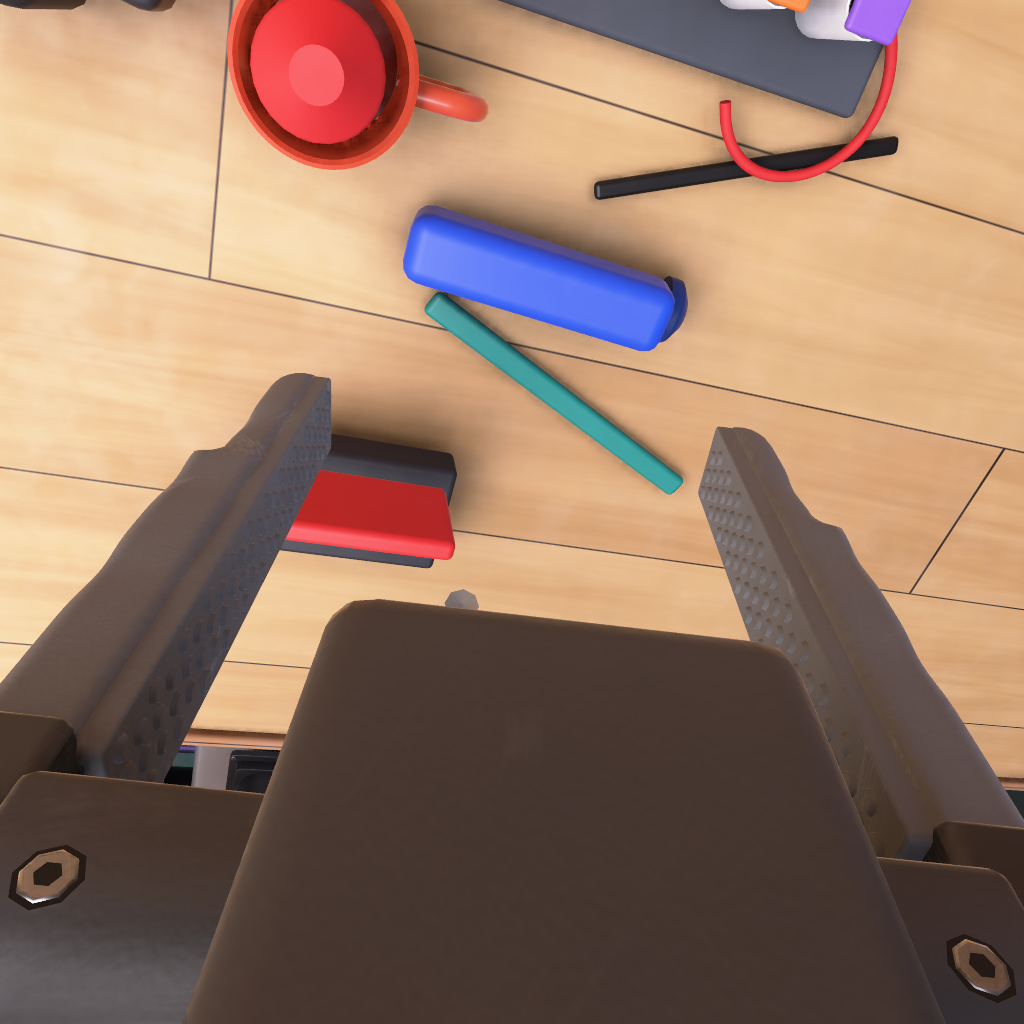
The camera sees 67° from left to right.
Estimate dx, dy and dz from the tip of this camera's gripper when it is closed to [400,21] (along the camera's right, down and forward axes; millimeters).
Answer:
(-47, -181, 144)

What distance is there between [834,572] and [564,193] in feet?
1.211

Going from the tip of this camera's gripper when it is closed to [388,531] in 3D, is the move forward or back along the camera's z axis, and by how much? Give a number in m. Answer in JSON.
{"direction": "forward", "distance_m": 0.228}

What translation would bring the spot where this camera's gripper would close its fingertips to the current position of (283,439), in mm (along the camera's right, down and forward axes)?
(-42, 4, -32)

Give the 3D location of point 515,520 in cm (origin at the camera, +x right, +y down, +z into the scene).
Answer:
(0.2, 0.6, 54.9)

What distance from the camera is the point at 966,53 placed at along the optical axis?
0.432m

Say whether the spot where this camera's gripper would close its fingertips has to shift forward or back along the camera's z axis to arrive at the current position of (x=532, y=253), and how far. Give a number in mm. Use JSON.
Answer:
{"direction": "forward", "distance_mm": 242}

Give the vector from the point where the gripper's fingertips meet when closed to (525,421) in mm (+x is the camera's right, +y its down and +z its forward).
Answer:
(7, -43, 341)

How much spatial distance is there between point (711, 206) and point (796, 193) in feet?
0.171

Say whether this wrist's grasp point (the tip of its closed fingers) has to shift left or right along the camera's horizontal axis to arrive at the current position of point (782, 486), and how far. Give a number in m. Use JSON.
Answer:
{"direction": "right", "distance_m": 0.048}

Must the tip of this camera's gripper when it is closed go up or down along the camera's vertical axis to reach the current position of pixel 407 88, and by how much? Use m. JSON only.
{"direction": "up", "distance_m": 0.164}

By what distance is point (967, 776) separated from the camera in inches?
3.41

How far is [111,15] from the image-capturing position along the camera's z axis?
14.21 inches

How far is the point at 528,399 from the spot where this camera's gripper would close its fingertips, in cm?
33.8

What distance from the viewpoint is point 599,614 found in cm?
61.0

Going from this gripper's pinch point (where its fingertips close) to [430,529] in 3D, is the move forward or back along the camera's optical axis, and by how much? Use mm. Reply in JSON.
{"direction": "forward", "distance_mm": 240}

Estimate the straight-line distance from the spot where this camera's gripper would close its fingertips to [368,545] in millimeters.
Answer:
240

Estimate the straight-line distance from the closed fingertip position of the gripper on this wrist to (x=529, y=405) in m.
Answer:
0.340

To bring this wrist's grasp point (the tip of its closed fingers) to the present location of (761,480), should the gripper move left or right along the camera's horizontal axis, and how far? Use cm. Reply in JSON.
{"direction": "right", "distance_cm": 4.4}

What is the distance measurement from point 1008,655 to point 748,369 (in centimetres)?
43.1
